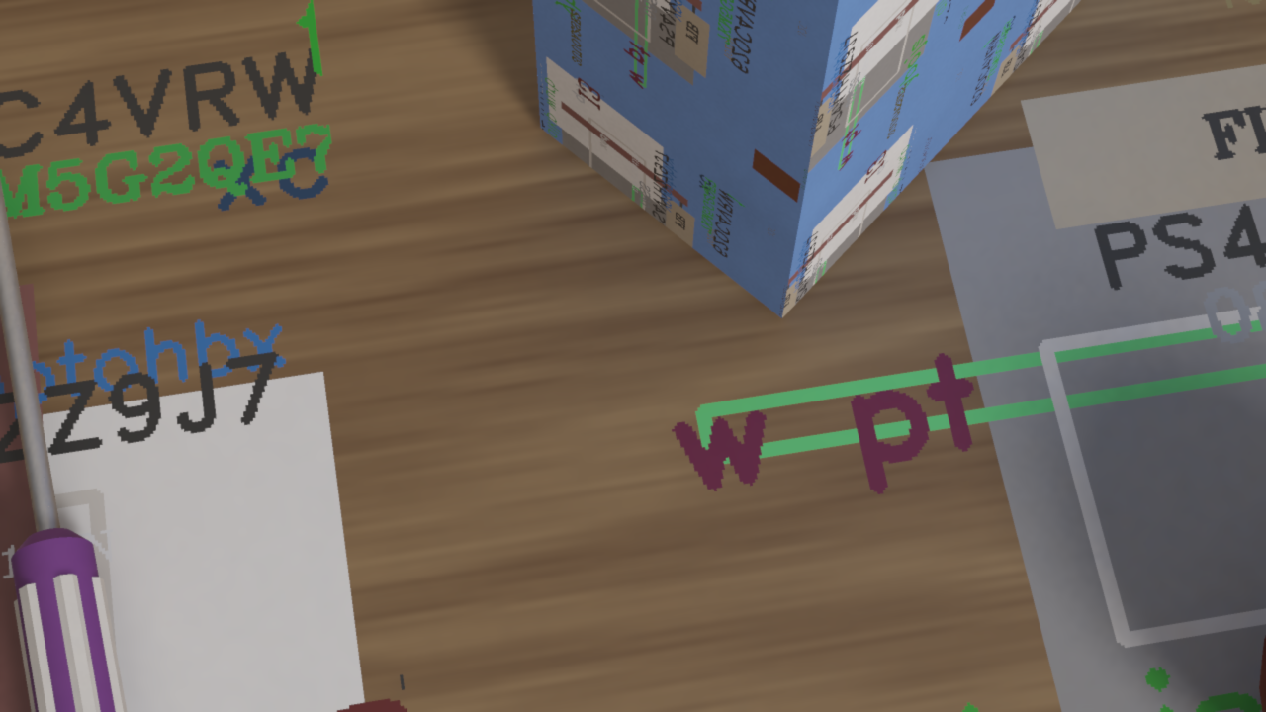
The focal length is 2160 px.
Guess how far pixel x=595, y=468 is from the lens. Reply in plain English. Judging by eye, pixel x=595, y=468 is 0.39m from the camera.
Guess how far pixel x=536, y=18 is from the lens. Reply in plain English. Judging by eye, pixel x=536, y=18 is 0.38m from the camera.
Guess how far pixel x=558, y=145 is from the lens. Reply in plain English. Judging by eye, pixel x=558, y=145 is 0.41m from the camera.
